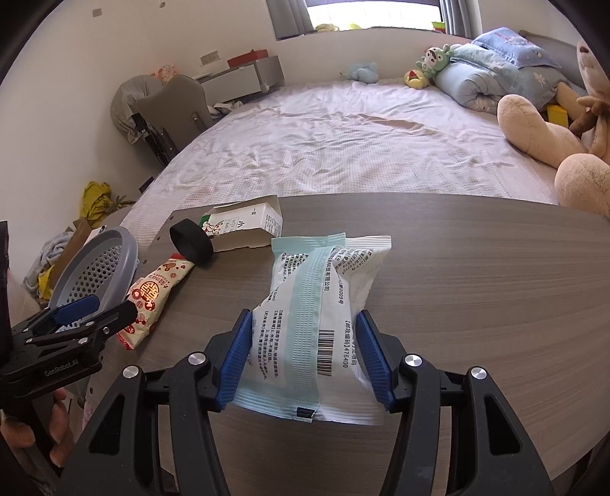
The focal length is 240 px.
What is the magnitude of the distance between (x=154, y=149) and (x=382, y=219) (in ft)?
5.414

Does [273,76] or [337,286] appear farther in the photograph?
[273,76]

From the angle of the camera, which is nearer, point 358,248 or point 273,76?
point 358,248

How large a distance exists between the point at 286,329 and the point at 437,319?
0.117 m

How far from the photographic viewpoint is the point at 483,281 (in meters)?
0.155

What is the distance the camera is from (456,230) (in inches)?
7.60

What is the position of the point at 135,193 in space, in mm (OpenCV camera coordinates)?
(-1240, -454, 1331)

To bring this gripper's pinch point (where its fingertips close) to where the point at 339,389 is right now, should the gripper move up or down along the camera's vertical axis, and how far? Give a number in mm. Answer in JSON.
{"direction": "down", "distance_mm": 21}

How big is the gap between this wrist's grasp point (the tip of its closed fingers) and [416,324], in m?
0.083

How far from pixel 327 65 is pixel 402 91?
0.659m

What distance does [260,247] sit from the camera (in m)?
0.232

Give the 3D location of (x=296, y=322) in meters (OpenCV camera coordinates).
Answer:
(-0.004, 0.030, 0.101)

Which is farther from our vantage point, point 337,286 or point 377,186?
point 377,186

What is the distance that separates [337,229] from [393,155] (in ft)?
1.213

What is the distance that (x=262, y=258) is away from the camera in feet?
0.729

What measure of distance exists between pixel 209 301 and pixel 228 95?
141.5 cm

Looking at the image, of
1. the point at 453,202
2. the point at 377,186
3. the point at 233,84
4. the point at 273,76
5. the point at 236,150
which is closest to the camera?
the point at 453,202

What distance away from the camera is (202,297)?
0.679ft

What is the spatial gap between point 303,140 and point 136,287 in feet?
1.921

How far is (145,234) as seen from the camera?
19.66 inches

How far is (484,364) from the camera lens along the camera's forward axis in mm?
116

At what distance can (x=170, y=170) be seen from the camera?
0.726m

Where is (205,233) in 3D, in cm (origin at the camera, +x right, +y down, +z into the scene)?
(-9.9, -2.2, 21.8)

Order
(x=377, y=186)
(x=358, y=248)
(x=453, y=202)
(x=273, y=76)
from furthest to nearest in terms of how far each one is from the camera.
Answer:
(x=273, y=76) → (x=377, y=186) → (x=453, y=202) → (x=358, y=248)

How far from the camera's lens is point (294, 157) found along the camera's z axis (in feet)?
1.817

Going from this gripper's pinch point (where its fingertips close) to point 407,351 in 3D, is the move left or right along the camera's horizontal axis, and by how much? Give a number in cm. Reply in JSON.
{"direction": "right", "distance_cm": 6.9}

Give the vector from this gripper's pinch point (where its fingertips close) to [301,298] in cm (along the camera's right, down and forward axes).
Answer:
(-0.3, -1.7, -2.4)
